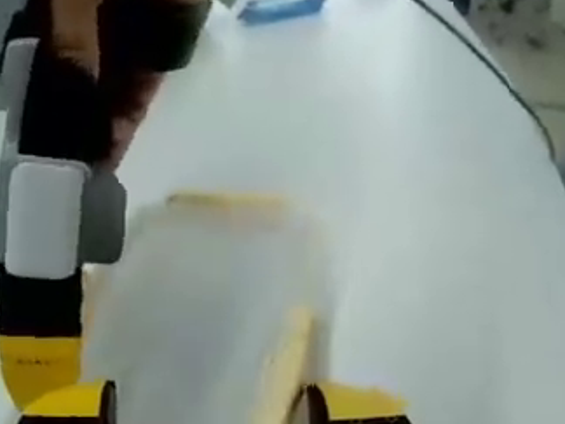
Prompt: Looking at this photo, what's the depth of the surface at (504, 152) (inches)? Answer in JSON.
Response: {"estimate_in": 11}

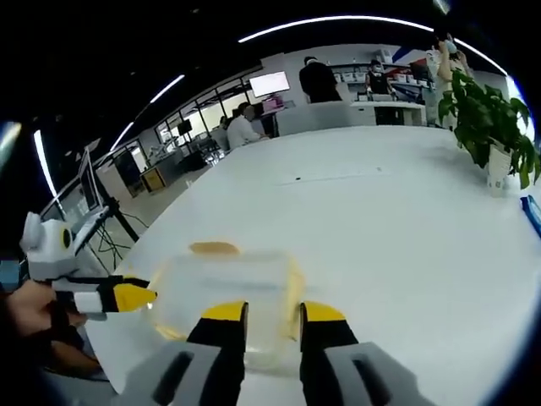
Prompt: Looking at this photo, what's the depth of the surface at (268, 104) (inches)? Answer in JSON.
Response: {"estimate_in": 101}

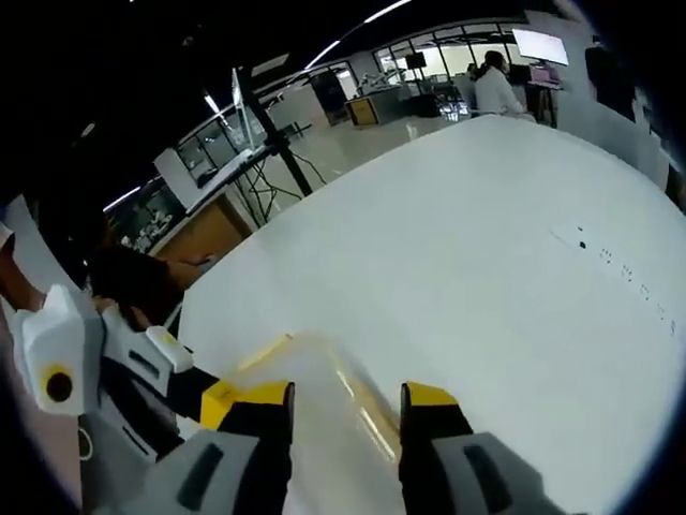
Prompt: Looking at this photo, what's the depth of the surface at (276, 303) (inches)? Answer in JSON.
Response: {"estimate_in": 12}

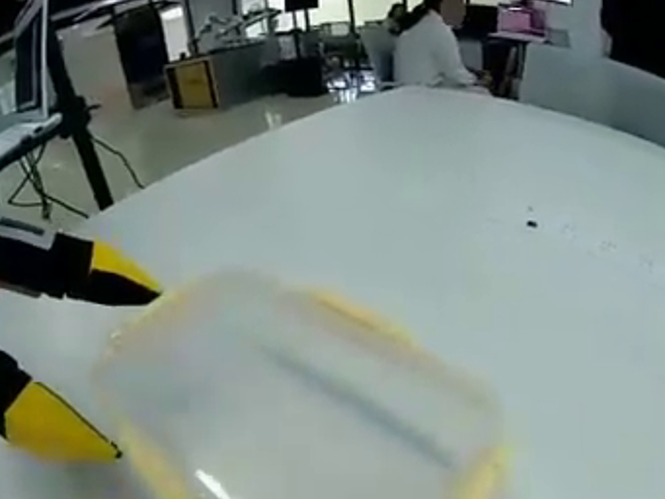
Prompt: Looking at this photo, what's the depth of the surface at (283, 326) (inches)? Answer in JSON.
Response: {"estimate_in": 11}

